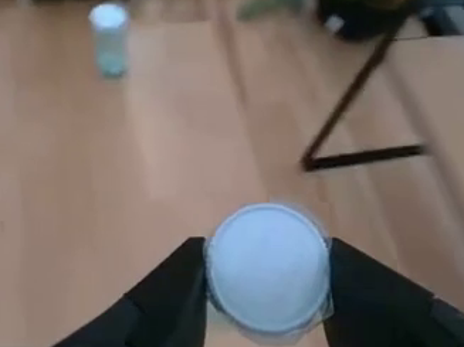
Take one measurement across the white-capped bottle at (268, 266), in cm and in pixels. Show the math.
Real size ≈ 2.8 cm
Endpoints: (267, 203), (270, 341)
Size in the image = √((270 − 267)² + (341 − 203)²) = 138 px
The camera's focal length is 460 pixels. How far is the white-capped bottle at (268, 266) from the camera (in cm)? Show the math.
Depth = focal length × real size ÷ size in the image = 460 × 2.8 ÷ 138 = 9.3 cm
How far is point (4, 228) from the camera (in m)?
0.33
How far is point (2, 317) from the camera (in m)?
0.30
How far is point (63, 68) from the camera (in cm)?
40.7
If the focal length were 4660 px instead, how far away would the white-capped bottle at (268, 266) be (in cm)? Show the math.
Depth = focal length × real size ÷ size in the image = 4660 × 2.8 ÷ 138 = 94.6 cm
